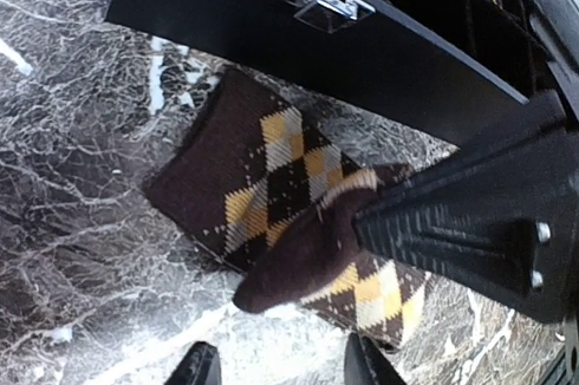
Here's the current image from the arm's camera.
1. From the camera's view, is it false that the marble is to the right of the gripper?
yes
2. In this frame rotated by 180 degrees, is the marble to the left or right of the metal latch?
right
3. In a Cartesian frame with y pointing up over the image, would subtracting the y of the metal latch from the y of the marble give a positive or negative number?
negative
